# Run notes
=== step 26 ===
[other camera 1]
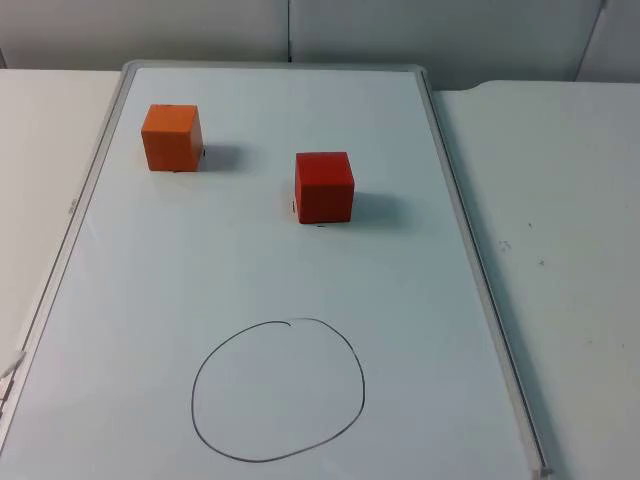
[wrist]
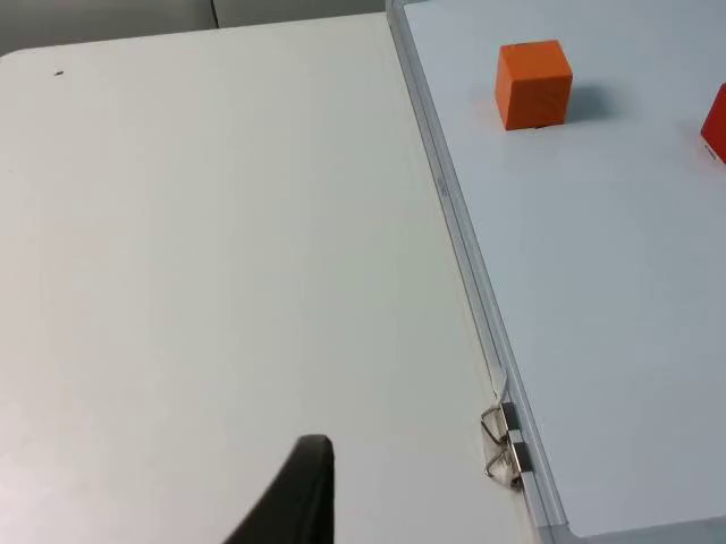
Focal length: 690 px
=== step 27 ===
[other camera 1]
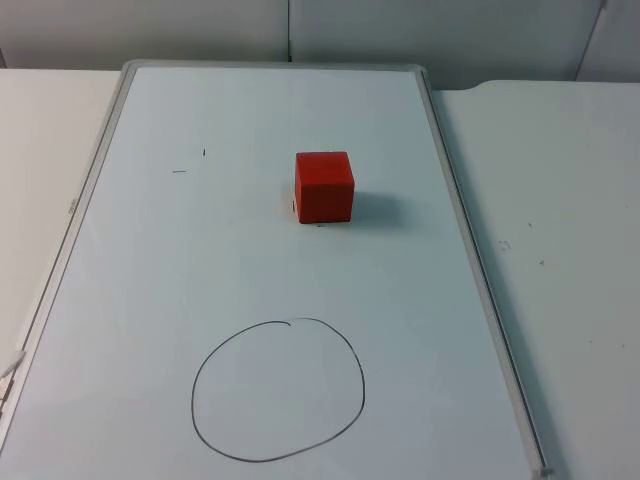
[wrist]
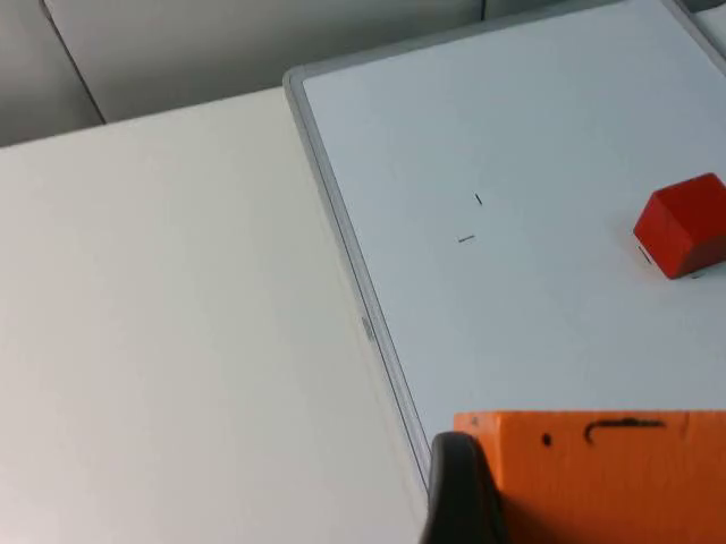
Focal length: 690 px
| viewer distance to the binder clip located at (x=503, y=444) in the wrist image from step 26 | 16.5 in |
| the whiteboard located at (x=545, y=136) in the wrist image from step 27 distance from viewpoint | 23.9 in |
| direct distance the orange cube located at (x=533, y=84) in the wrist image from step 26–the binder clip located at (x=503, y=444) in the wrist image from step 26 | 11.6 in |
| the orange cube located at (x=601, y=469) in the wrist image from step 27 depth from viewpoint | 4.1 in |
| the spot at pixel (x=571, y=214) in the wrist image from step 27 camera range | 22.0 in |
